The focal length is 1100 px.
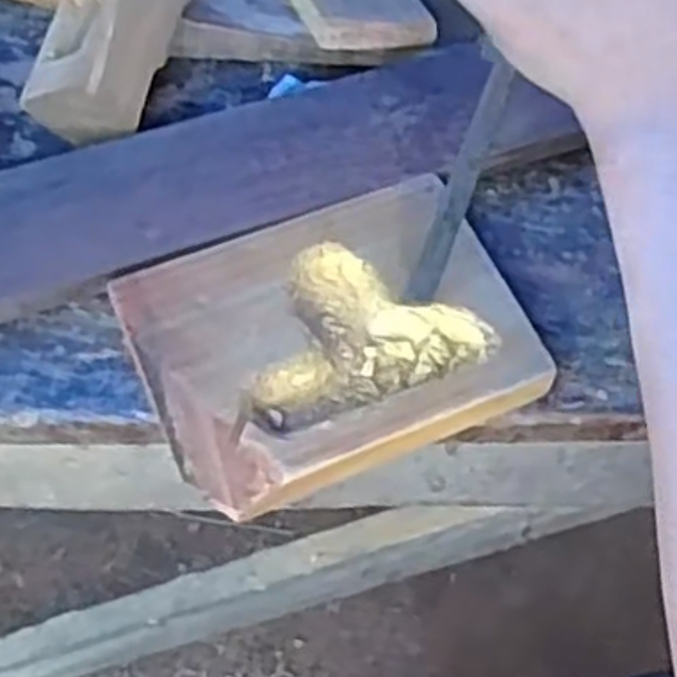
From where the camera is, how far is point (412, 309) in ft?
1.416

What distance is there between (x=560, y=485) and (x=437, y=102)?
0.613 feet

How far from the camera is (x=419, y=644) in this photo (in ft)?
3.519

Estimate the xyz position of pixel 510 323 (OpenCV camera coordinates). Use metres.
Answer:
(0.068, -0.006, 0.428)

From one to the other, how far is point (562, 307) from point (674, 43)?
0.615 feet

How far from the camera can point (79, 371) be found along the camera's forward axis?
1.431 ft

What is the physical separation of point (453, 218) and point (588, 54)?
4.07 inches

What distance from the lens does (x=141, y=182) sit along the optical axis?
45.8cm

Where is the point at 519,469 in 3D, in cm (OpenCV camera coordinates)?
(8.4, 6.0, 50.7)

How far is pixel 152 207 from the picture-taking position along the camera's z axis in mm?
453

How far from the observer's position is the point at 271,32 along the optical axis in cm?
52.0

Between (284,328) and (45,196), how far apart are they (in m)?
0.115

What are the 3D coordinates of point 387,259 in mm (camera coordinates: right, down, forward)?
(20, -32, 438)

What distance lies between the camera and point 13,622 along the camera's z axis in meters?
1.086

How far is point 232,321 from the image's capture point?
423 millimetres

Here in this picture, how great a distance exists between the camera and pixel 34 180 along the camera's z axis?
45.2cm

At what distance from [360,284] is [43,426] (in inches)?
5.33
